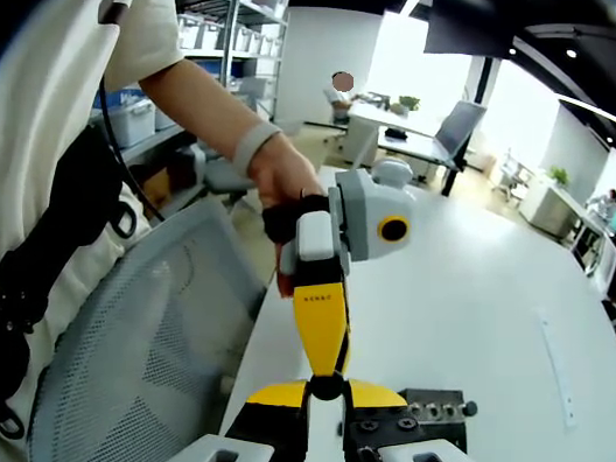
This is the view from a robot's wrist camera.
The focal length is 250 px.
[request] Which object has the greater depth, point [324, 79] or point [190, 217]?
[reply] point [324, 79]
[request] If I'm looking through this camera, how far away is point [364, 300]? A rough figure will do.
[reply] roughly 0.35 metres
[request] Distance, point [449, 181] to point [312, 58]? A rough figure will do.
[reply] roughly 3.58 metres
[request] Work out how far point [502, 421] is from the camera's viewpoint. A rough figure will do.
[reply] roughly 0.18 metres
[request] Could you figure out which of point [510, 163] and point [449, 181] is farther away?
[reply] point [510, 163]
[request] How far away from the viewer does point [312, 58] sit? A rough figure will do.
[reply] roughly 3.29 metres
